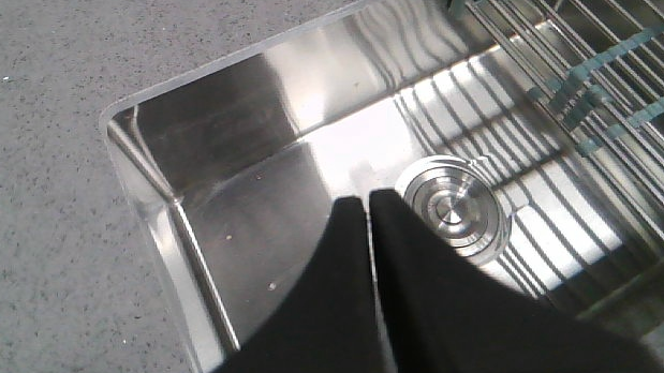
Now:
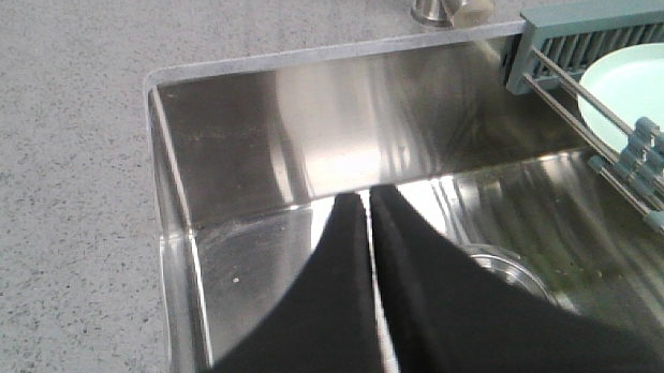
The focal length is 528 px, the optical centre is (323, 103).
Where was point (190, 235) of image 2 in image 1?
[175, 203]
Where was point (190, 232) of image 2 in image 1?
[175, 200]
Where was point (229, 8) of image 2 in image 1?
out of view
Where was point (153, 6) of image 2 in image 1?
[76, 12]
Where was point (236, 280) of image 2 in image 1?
[229, 237]
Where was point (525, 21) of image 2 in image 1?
out of view
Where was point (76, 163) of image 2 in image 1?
[70, 245]
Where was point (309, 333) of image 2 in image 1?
on the gripper
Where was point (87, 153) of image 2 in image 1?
[76, 231]
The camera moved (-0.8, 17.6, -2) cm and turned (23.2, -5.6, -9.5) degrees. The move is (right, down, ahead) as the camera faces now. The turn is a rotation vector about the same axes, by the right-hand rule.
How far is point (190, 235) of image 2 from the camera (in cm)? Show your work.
Match in image 1: (175, 203)
Lens distortion: small
Without the rotation = (175, 203) rotated by (-23.2, 5.6, 9.5) degrees = (174, 423)
Shift in y = 423 − 235 = 188 px
Pixels from centre = 423 − 103 = 320 px
Depth = (focal length × move down − pixels from centre × move ahead) / shift = (528 × 17.6 − 320 × (-2)) / 188 = (9292.8 − (-640)) / 188 = 9932.8 / 188 = 52.8 cm
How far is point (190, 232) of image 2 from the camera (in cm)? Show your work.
Match in image 1: (175, 200)
Lens distortion: small
Without the rotation = (175, 200) rotated by (-23.2, 5.6, 9.5) degrees = (175, 419)
Shift in y = 419 − 232 = 187 px
Pixels from centre = 419 − 103 = 316 px
Depth = (focal length × move down − pixels from centre × move ahead) / shift = (528 × 17.6 − 316 × (-2)) / 187 = (9292.8 − (-632)) / 187 = 9924.8 / 187 = 53.1 cm
